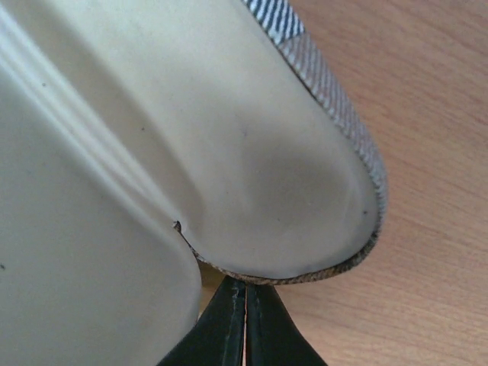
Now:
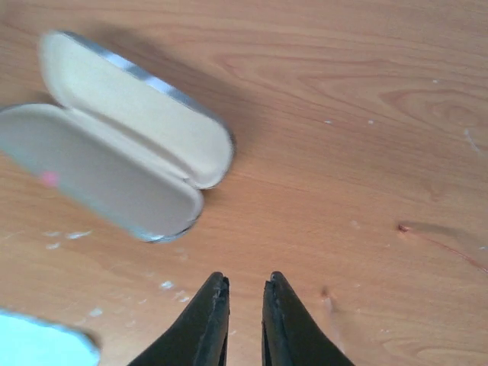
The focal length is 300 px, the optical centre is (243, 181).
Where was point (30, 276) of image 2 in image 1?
out of view
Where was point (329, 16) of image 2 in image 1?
out of view
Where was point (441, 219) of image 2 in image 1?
out of view
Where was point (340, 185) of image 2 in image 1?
out of view
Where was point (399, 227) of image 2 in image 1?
out of view
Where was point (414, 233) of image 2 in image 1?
out of view
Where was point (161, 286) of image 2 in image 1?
out of view
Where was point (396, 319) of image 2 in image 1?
out of view
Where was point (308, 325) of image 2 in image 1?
on the gripper
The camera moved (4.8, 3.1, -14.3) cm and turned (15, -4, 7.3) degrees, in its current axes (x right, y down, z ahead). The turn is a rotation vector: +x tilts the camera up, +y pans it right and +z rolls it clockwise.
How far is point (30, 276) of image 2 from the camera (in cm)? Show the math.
Match in image 1: out of view, so can't triangulate
Depth ≈ 22.1 cm
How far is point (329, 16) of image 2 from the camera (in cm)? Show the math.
Match in image 1: out of view, so can't triangulate
Depth ≈ 25.9 cm
